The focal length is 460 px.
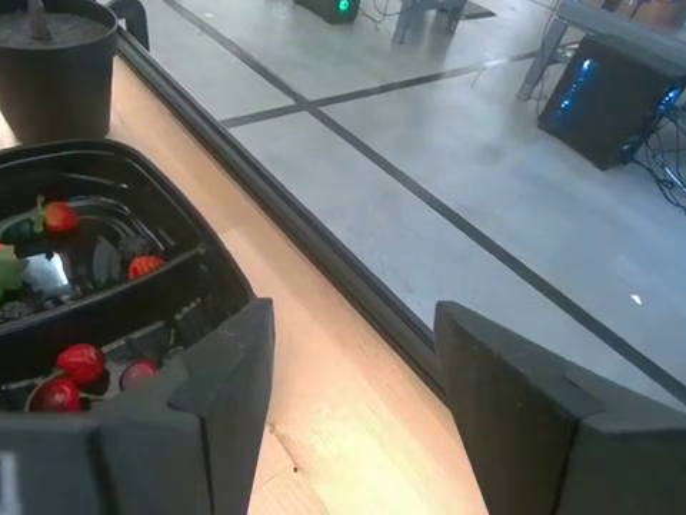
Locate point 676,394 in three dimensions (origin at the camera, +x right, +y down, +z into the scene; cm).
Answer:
(102.8, 42.2, 150.7)

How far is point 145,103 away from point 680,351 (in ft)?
6.082

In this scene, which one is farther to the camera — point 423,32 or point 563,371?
point 423,32

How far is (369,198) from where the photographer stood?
1.920 m

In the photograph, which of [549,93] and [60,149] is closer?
[60,149]

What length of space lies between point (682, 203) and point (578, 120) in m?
0.637

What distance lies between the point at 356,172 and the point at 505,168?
0.774m

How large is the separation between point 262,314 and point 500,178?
2.297m

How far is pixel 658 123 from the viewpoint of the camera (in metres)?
2.371

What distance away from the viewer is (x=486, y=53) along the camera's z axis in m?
3.426

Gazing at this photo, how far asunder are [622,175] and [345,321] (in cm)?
262.5

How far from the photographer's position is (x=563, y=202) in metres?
2.179

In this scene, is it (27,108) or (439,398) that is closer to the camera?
(439,398)

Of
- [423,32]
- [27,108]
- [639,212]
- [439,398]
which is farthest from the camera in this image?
[423,32]

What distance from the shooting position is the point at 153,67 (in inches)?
19.57

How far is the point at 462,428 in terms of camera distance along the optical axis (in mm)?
93

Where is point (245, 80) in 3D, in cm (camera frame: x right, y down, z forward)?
(-53.0, -95.1, 246.2)

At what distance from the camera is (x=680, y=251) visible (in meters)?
2.089

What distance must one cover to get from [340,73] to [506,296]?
1.719 m

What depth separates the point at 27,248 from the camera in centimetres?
30.3

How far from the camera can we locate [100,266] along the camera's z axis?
309 millimetres

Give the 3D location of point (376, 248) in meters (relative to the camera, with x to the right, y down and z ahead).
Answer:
(0.118, -0.034, 1.708)

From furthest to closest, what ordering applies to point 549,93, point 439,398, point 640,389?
point 549,93
point 640,389
point 439,398
